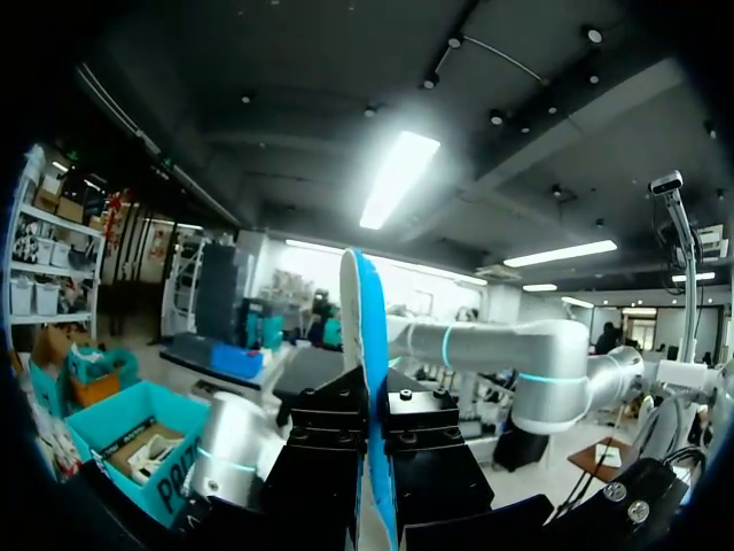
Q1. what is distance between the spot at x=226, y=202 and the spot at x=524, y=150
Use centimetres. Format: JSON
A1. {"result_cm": 435}

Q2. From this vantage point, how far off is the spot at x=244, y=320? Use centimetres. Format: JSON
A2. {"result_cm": 175}

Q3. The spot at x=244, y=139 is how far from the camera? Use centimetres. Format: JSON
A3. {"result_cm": 247}

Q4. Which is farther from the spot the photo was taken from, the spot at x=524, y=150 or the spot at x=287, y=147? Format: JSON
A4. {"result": "spot at x=287, y=147"}

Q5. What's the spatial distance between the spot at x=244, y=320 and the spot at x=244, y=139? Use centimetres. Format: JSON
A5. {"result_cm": 241}

